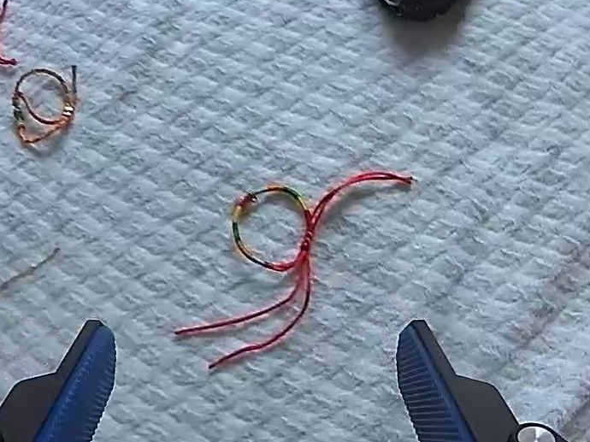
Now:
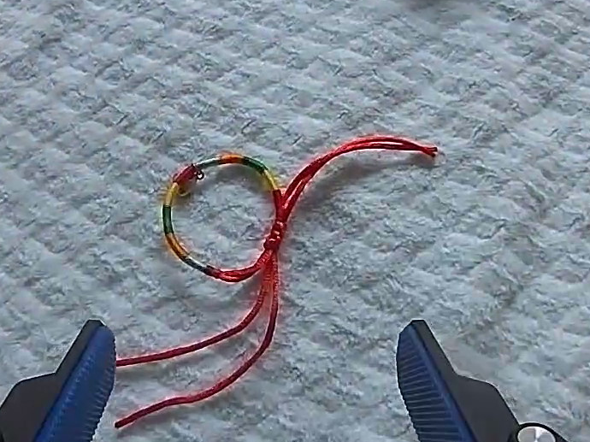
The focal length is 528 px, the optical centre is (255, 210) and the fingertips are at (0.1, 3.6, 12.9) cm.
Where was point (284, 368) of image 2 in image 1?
[315, 325]
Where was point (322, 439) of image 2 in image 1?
[340, 369]
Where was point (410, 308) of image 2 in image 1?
[393, 285]
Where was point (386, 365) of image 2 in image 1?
[379, 321]
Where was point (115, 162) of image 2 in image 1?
[192, 190]
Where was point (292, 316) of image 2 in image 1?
[319, 291]
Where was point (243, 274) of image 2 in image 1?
[287, 266]
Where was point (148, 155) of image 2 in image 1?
[216, 184]
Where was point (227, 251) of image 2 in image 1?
[275, 250]
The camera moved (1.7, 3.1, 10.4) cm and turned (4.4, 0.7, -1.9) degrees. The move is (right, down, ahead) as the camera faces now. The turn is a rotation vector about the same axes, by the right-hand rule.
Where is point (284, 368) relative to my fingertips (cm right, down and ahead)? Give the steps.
Match in image 1: (315, 325)
Lens distortion: small
Corrected for the turn = (315, 325) rotated by (-4.4, -0.7, 1.9) degrees = (305, 370)
Disparity in x = 305 − 284 = 21 px
Pixels from centre = 305 − 255 = 50 px
Depth = (focal length × move right − pixels from centre × move ahead) / disparity = (528 × 1.7 − 50 × 10.4) / 21 = (897.6 − 520) / 21 = 377.6 / 21 = 18.0 cm
Right of the camera ≈ 1.0 cm
Down from the camera ≈ 5.6 cm
From the fingertips = (right, down, depth) − fingertips = (1.0, 5.6, 18.0) − (0.1, 3.6, 12.9) = (0.9, 2.0, 5.1) cm
Between the fingers? no
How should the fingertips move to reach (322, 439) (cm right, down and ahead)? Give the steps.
Match in image 1: (340, 369)
Lens distortion: too large to triangulate
Depth by eye ≈ 16.5 cm
Right of the camera ≈ 2.3 cm
Down from the camera ≈ 7.7 cm
From the fingertips = (right, down, depth) − fingertips = (2.3, 7.7, 16.5) − (0.1, 3.6, 12.9) = (2.2, 4.1, 3.6) cm
Between the fingers? no
